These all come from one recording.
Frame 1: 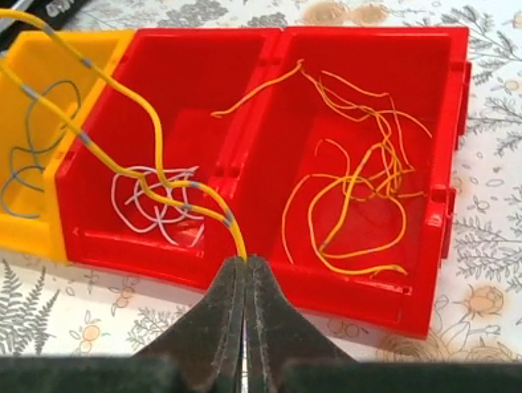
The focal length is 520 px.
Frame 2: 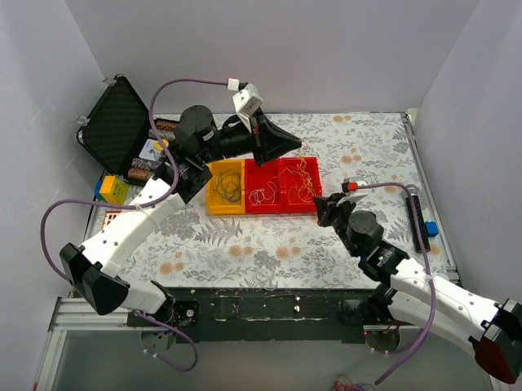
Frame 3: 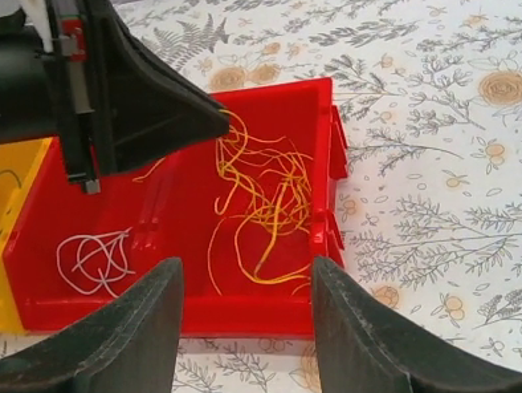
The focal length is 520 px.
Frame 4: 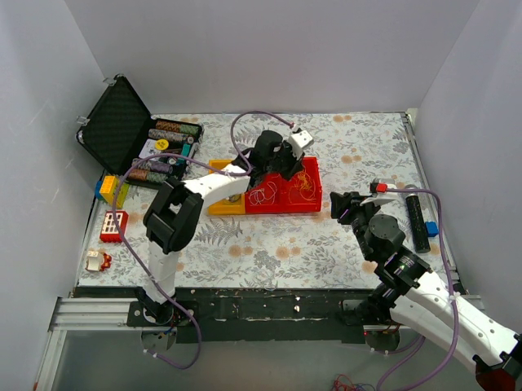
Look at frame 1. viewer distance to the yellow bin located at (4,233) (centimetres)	37.9
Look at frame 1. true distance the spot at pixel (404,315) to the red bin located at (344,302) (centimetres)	3.3
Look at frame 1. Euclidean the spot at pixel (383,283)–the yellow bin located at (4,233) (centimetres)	27.5
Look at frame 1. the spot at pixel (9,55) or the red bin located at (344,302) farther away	spot at pixel (9,55)
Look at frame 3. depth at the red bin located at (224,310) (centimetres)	34.1
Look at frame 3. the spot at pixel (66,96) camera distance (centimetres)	23.9
